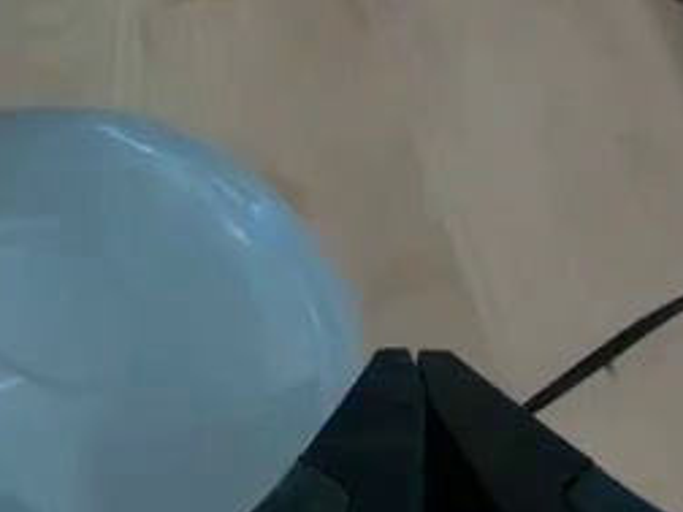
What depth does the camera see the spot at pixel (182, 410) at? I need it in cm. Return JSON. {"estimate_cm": 13.0}
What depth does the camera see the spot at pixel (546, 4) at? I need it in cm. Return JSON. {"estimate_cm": 35.3}
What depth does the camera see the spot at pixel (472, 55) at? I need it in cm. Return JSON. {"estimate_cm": 34.3}
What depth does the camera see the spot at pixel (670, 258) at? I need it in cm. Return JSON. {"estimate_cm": 31.9}
